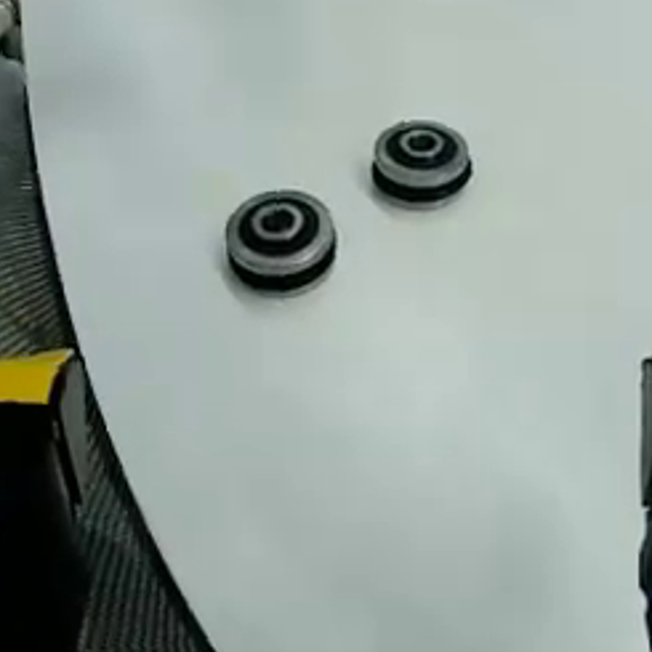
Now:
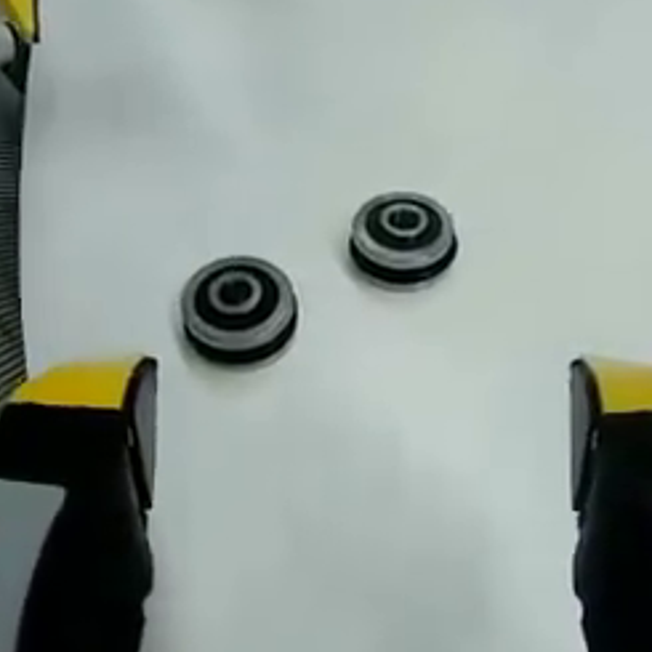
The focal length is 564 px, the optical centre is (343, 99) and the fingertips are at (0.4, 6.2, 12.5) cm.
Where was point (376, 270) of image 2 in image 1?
[398, 190]
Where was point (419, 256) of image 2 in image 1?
[438, 174]
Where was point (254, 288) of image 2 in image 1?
[295, 217]
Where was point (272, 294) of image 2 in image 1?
[313, 221]
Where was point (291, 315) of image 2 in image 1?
[331, 239]
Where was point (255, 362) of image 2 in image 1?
[300, 287]
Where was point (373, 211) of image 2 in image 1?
[393, 137]
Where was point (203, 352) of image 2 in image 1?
[248, 280]
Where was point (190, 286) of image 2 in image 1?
[234, 218]
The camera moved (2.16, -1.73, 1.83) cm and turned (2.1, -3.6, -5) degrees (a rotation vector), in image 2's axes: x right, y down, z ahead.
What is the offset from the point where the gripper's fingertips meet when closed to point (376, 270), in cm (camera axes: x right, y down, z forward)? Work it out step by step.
Same point in image 1: (398, 190)
Lens distortion: too large to triangulate
Depth by eye ≈ 21.6 cm
Right of the camera ≈ 1.3 cm
Down from the camera ≈ 6.8 cm
From the fingertips = (right, down, depth) - fingertips = (1.3, 6.8, 21.6) - (0.4, 6.2, 12.5) = (0.9, 0.6, 9.1) cm
Is that point where the fingertips would close? no
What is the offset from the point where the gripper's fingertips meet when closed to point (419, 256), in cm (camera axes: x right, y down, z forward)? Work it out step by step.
Same point in image 1: (438, 174)
Lens distortion: too large to triangulate
Depth by eye ≈ 21.3 cm
Right of the camera ≈ 2.9 cm
Down from the camera ≈ 6.2 cm
From the fingertips = (right, down, depth) - fingertips = (2.9, 6.2, 21.3) - (0.4, 6.2, 12.5) = (2.5, 0.0, 8.8) cm
Is that point where the fingertips would close? no
